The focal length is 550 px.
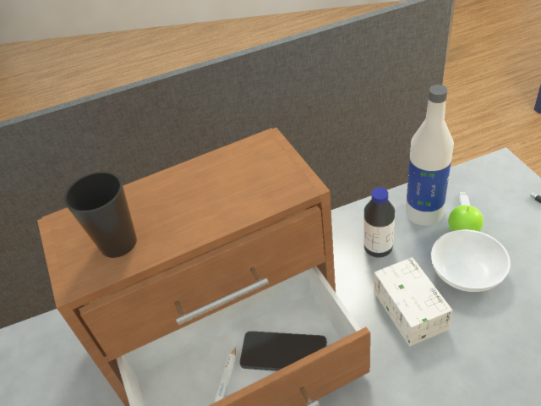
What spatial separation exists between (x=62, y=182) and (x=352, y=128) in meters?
0.724

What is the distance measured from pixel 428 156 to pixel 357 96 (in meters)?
0.422

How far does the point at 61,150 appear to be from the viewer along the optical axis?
116.7 cm

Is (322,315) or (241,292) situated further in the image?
(322,315)

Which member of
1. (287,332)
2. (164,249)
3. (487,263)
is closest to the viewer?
(164,249)

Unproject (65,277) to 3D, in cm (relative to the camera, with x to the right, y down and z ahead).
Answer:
(-27.7, 10.0, 73.9)

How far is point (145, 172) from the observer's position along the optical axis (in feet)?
4.210

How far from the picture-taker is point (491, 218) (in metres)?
1.103

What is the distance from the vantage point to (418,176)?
1030 mm

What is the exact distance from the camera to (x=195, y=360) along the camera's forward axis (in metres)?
0.937

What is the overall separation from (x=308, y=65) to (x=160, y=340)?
698mm

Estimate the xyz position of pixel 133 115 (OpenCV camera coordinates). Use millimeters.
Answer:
(-294, -188, 1175)

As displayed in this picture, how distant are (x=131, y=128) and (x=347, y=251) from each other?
536 millimetres

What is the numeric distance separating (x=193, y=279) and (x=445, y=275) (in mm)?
496

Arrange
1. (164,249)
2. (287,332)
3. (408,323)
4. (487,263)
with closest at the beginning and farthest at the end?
(164,249)
(408,323)
(287,332)
(487,263)

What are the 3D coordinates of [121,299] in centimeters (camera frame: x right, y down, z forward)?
(-19.9, 12.9, 72.8)

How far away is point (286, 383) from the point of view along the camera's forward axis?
2.580 feet

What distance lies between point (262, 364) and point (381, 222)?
330 millimetres

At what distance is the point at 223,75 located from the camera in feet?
3.900

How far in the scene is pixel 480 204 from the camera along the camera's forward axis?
1134mm

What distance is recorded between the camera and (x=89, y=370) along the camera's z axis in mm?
969

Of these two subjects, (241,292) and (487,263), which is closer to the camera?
(241,292)
